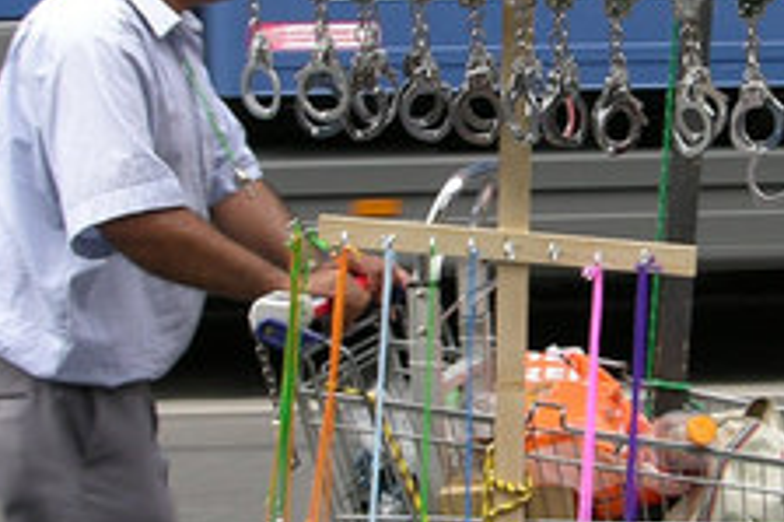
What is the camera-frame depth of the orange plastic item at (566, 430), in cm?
398.4
